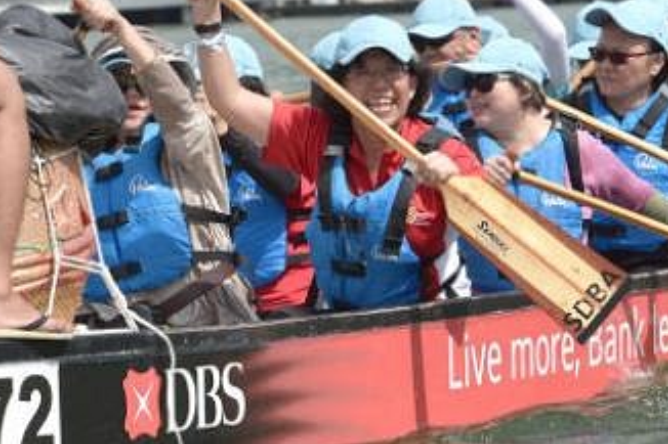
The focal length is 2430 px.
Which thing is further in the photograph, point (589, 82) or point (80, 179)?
point (589, 82)

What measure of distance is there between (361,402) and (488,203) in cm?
81

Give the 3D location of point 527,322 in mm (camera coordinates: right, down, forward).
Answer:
(723, 375, 9067)

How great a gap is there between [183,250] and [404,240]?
2.77 feet

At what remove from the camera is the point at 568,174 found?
30.7 ft

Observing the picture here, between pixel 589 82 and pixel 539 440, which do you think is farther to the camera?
pixel 589 82

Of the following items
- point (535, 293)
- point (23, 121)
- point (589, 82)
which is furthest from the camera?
point (589, 82)

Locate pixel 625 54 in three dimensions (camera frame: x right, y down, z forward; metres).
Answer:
(1.20, -0.69, 9.92)

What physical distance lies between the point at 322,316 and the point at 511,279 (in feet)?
2.70

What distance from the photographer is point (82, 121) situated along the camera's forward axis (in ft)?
24.4

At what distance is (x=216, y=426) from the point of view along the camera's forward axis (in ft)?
25.9

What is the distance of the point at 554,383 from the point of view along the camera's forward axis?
928cm

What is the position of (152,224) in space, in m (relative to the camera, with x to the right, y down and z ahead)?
(-0.66, 0.01, 8.86)

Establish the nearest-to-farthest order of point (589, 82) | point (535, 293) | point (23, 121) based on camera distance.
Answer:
point (23, 121)
point (535, 293)
point (589, 82)

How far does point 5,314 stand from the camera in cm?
717

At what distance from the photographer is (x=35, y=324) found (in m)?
7.35

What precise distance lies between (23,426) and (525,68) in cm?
263

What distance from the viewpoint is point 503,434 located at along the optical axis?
895 cm

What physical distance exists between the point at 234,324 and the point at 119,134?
756mm

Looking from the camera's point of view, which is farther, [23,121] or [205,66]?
[205,66]

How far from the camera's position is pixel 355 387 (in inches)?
328

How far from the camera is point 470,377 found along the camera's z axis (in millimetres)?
8814

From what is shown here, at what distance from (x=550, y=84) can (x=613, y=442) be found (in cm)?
337
